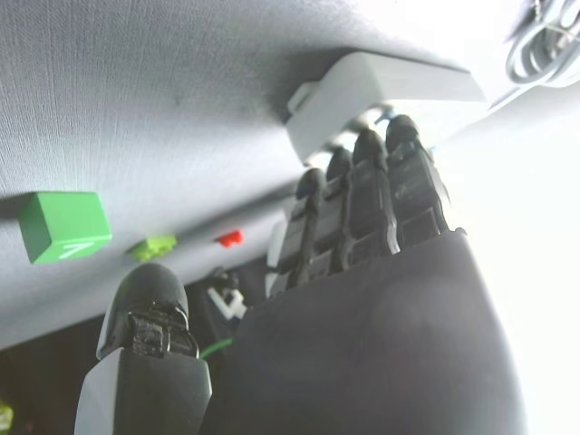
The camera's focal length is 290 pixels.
Determine whether the spot at (553, 338) is located at a distance greater than 36 centimeters from the camera.
yep

From this vantage point, how far off is the spot at (68, 139)? (in centimetres)
11.8 centimeters

I want the depth gap: how far behind the spot at (92, 68) is the spot at (521, 191)? (in centimetres)
50.6 centimeters

Does the camera see the spot at (231, 231) at a greater distance than the spot at (134, 195)?
yep

Is the spot at (214, 271) more distant from the camera than 110 centimeters?
nope

